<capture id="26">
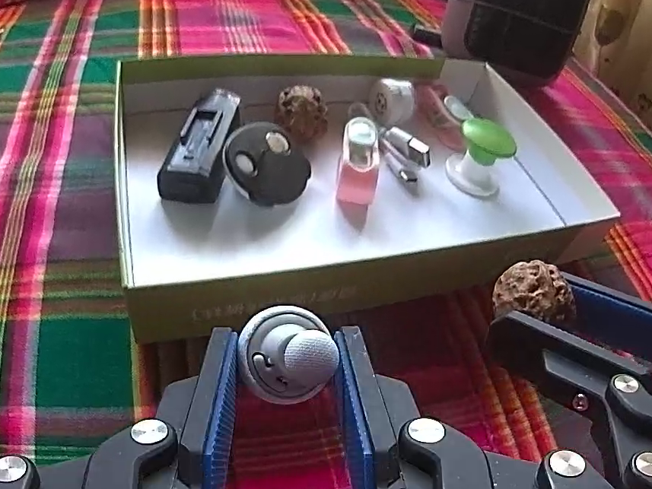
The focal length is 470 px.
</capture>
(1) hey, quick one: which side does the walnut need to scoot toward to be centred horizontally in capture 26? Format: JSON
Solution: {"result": "left"}
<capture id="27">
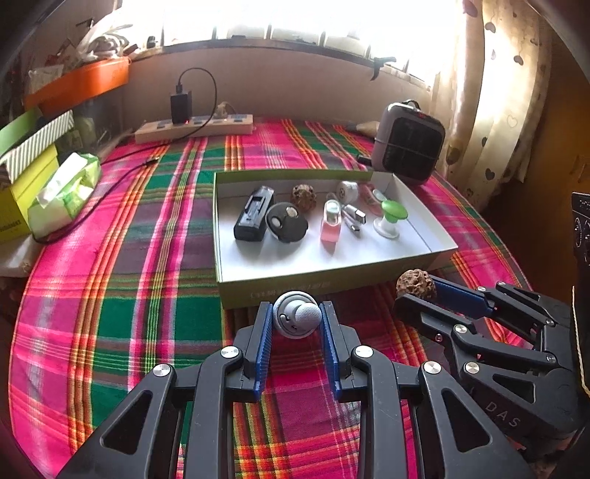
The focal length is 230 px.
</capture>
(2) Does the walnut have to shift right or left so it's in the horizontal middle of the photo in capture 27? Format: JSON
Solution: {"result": "left"}
